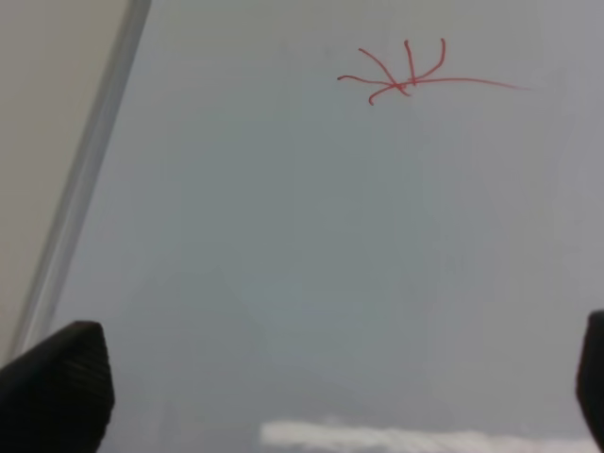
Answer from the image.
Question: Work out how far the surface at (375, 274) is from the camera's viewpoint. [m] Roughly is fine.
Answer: The camera is 0.38 metres from the surface at (375, 274).

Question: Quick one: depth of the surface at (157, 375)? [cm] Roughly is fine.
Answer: Maybe 35 centimetres.

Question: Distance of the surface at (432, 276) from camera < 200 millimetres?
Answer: no

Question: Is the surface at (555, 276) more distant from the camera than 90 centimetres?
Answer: no

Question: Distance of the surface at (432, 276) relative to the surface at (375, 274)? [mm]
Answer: 38 millimetres

